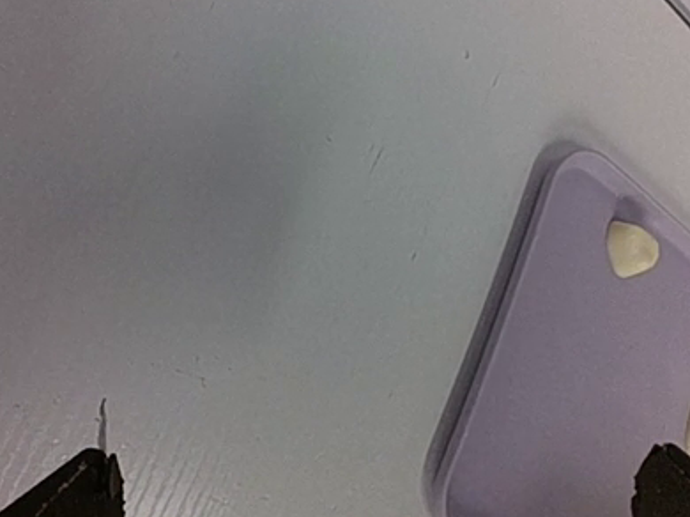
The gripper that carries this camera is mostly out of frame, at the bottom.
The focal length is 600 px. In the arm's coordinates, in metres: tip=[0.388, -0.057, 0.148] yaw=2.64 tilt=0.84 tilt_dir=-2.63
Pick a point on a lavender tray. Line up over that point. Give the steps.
Lavender tray: at (595, 365)
Going straight down, the gripper lands at: (190, 397)
Offset right in the picture ≈ 0.212 m
Offset up in the picture ≈ 0.004 m
Picture right, in the arm's axes = (cos(yaw), sin(yaw)) = (cos(2.64), sin(2.64)) = (-0.877, 0.481)
Picture up, in the arm's axes = (-sin(yaw), cos(yaw)) = (-0.481, -0.877)
Move = offset right × picture right + offset up × picture up = 0.212 × (-0.877, 0.481) + 0.004 × (-0.481, -0.877) = (-0.188, 0.098) m
New position = tip + move = (0.388, -0.057) + (-0.188, 0.098) = (0.200, 0.041) m
Length of the move = √((-0.188)² + 0.098²) = 0.212 m
Lined up before the move (within 0.02 m)? 0.212 ≥ 0.02, so no
